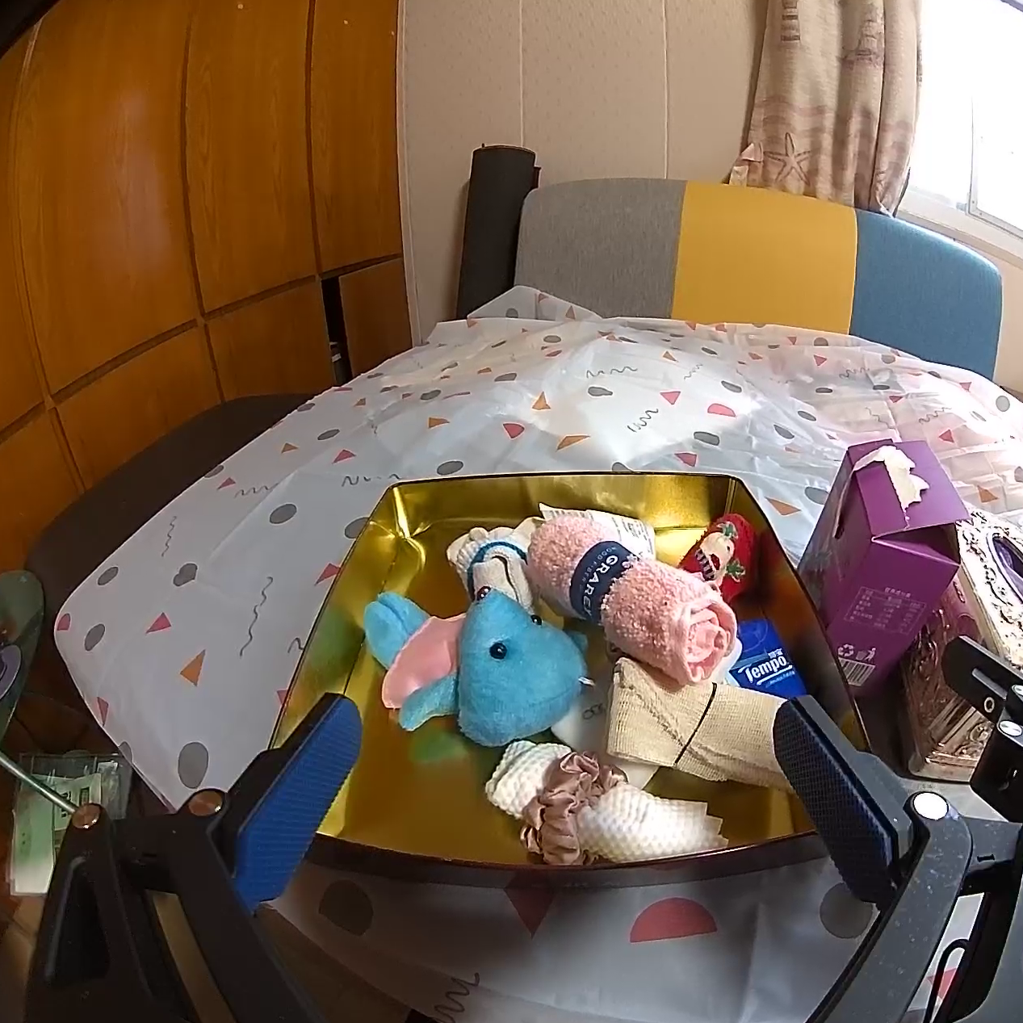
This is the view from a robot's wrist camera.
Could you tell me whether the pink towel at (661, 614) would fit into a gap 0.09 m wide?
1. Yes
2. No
1
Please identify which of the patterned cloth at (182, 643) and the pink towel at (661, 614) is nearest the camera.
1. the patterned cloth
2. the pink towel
2
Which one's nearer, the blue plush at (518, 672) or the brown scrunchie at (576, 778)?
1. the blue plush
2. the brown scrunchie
2
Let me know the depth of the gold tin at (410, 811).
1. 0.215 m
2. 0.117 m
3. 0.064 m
1
